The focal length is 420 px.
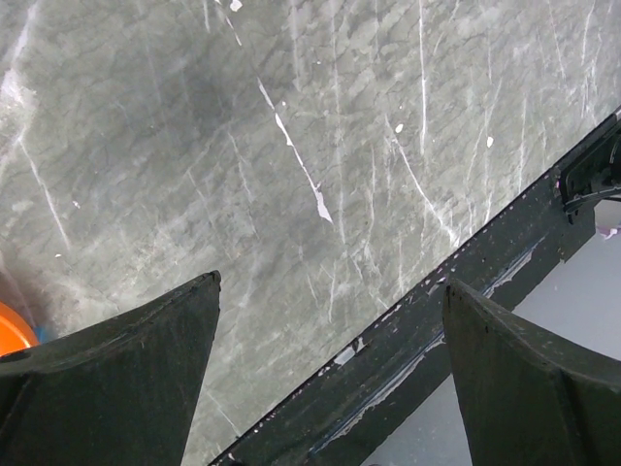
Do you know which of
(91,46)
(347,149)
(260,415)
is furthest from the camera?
(260,415)

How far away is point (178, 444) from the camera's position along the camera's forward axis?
0.382ft

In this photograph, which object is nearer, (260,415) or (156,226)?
(156,226)

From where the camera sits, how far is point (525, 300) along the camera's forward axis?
0.452 metres

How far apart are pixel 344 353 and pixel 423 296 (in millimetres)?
90

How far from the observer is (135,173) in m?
0.245

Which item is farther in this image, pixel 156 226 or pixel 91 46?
pixel 156 226

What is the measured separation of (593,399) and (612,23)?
0.514 m

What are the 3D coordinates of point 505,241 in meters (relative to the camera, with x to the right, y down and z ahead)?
(0.200, 0.008, 0.413)

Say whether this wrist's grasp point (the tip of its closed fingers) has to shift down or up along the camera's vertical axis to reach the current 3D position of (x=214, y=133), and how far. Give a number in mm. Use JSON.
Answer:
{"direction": "up", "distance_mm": 78}

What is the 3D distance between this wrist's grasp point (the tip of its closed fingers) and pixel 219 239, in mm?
144

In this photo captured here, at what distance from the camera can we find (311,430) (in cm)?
35.3

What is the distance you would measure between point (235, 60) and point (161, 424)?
21.0 centimetres

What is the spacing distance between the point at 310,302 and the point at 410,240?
0.103 meters

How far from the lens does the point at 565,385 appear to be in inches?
2.45

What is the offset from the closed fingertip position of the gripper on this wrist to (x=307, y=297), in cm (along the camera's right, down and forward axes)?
(-0.9, 3.1, 17.1)

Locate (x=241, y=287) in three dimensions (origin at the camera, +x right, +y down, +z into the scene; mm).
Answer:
(-47, 38, 293)

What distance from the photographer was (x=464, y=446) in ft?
1.529

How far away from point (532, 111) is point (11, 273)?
0.424 metres

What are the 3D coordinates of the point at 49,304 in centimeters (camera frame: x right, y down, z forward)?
(-14.3, 3.9, 24.2)

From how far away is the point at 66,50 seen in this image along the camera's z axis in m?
0.217

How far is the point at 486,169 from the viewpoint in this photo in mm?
376

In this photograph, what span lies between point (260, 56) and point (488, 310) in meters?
0.215

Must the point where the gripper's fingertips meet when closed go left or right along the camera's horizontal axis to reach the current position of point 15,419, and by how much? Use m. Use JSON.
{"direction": "left", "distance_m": 0.049}

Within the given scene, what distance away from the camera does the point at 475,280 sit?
406mm

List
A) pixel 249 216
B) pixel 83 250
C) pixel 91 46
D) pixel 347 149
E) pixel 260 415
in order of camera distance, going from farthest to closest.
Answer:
pixel 260 415 → pixel 347 149 → pixel 249 216 → pixel 83 250 → pixel 91 46
